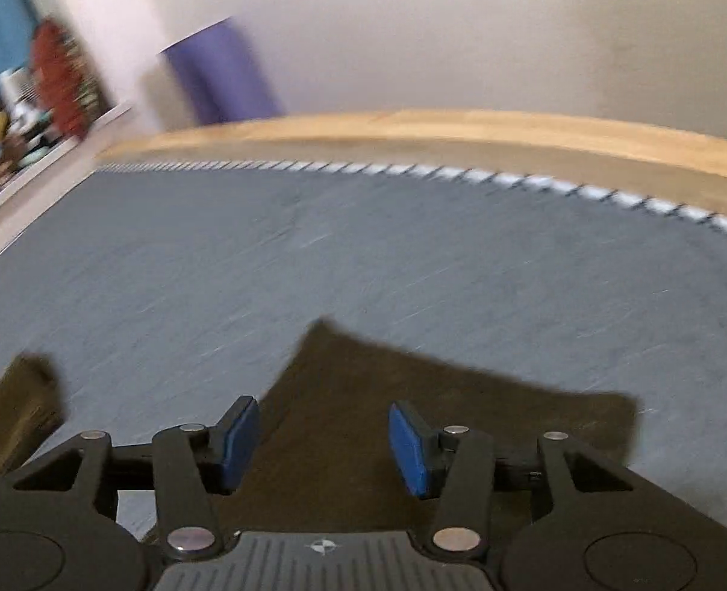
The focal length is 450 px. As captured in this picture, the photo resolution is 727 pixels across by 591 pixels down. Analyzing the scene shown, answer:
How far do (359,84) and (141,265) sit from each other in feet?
2.051

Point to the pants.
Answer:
(449, 399)

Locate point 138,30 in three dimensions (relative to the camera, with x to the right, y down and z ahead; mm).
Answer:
(-676, -831, 1095)

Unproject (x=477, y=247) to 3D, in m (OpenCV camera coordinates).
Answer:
(0.104, -0.043, 0.400)

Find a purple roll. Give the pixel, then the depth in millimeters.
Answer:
[221,73], 977 millimeters

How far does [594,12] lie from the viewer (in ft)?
1.790

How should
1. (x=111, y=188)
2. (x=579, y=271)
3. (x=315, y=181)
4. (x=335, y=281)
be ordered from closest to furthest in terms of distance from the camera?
(x=579, y=271)
(x=335, y=281)
(x=315, y=181)
(x=111, y=188)

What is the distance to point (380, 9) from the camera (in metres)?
0.765

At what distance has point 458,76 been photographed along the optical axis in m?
0.784

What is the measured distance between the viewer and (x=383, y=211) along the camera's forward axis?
1.616 ft

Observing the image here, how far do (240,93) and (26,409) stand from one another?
0.900m

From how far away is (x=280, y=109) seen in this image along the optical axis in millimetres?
1118

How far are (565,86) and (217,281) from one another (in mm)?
653

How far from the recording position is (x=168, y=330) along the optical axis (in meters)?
0.463

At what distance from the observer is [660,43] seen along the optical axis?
51.3cm

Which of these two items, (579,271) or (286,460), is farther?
(579,271)

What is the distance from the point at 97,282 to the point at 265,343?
1.274 ft

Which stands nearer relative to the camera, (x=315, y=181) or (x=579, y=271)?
(x=579, y=271)

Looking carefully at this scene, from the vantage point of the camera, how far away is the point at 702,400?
0.230 metres
